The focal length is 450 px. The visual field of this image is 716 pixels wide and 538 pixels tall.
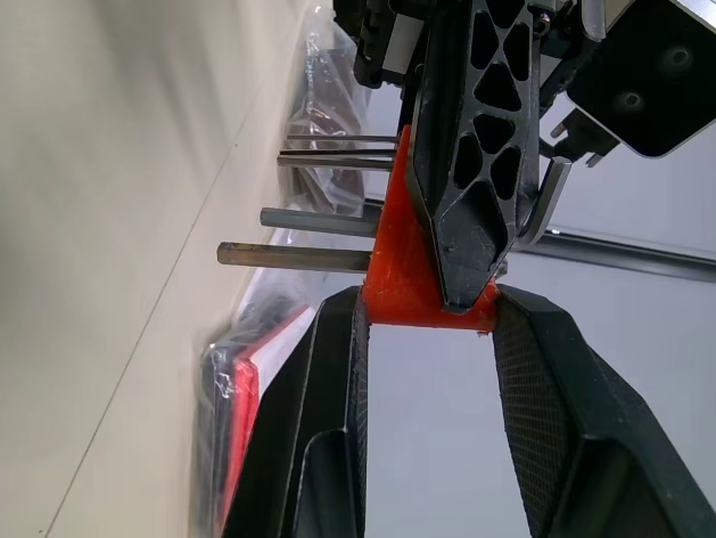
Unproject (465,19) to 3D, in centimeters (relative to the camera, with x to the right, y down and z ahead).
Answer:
(2.2, -5.2, 9.3)

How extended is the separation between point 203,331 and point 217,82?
17.6 centimetres

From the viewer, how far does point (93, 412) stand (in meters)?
0.213

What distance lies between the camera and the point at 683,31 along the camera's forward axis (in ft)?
0.405

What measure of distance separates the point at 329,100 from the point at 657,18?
0.413 m

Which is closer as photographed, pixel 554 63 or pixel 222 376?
pixel 554 63

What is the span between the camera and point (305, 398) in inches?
2.53

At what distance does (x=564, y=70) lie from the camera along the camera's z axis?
0.128 metres

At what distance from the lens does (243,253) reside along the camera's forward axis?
0.119 m

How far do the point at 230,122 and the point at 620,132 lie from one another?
0.259 m

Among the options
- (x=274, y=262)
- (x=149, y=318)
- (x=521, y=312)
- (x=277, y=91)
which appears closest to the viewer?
(x=521, y=312)

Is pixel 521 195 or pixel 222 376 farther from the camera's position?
pixel 222 376

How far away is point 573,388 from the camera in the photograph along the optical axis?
63 mm

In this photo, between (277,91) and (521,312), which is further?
(277,91)

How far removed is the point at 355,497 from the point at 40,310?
0.153 m

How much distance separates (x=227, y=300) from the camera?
383mm

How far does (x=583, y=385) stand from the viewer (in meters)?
0.063

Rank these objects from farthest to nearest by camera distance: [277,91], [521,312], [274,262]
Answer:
1. [277,91]
2. [274,262]
3. [521,312]

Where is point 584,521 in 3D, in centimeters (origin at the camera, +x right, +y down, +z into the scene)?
(3.1, 3.5, 6.2)

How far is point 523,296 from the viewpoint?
0.083 meters

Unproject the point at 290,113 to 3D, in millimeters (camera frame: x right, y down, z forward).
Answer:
(-72, -166, 478)

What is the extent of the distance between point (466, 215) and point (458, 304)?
0.018 metres

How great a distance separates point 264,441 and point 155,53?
0.210 meters
